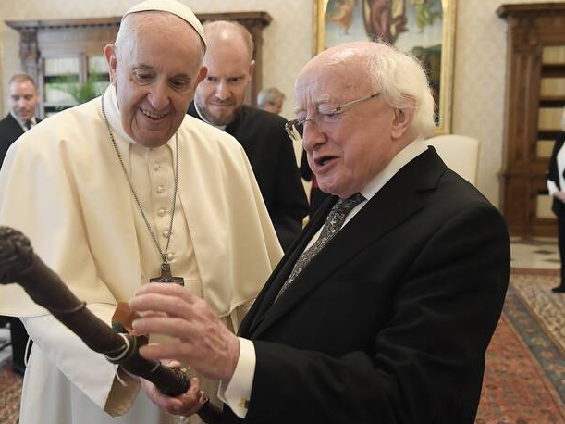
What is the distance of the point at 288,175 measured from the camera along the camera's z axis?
2752 mm

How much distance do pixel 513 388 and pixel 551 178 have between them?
332cm

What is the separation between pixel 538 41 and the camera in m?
9.69

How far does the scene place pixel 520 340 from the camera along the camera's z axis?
5.07 m

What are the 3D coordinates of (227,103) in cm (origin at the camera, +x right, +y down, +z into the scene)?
(-22, -44, 261)

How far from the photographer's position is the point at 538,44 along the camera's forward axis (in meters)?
9.71

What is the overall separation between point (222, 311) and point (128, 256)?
339 millimetres

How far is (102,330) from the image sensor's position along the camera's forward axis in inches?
35.6

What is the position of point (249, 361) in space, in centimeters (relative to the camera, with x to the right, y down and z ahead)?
(-6, 27, 116)

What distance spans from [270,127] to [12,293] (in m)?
1.43

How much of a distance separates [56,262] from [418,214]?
2.91ft

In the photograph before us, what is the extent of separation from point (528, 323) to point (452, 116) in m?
5.51

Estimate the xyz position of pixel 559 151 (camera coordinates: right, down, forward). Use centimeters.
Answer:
(289, -63, 675)

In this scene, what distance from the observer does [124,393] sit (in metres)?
1.53

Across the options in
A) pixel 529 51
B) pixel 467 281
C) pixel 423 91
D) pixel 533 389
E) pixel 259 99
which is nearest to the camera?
pixel 467 281

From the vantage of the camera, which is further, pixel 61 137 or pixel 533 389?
pixel 533 389

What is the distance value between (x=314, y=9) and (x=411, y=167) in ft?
30.9

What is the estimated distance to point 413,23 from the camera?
33.5ft

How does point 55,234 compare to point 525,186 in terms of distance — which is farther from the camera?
point 525,186

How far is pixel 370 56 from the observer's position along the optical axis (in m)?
1.39

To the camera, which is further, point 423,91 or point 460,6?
point 460,6

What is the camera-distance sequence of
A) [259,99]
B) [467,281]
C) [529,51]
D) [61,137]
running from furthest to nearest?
[529,51], [259,99], [61,137], [467,281]

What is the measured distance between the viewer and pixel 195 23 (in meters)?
1.64
